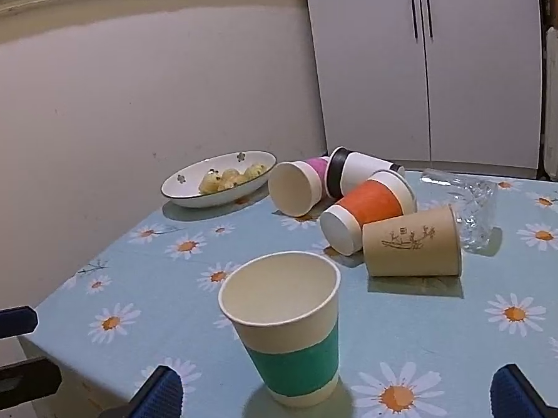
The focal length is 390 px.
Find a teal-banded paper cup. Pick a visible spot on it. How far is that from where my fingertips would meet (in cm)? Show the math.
Where the fingertips would meet: at (336, 371), depth ≈ 12.9 cm
Teal-banded paper cup: at (281, 299), depth ≈ 26.1 cm
Forward = object depth − fingertip depth = 26.1 − 12.9 = 13.2 cm
Right of the fingertips ≈ -3.7 cm
Down from the fingertips ≈ -1.3 cm
Straight-line distance = √(forward² + right² + down²) = √(13.2² + (-3.7)² + (-1.3)²) = 13.8 cm
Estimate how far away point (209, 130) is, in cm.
108.7
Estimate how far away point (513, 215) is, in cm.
45.1
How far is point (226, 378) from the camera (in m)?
0.289
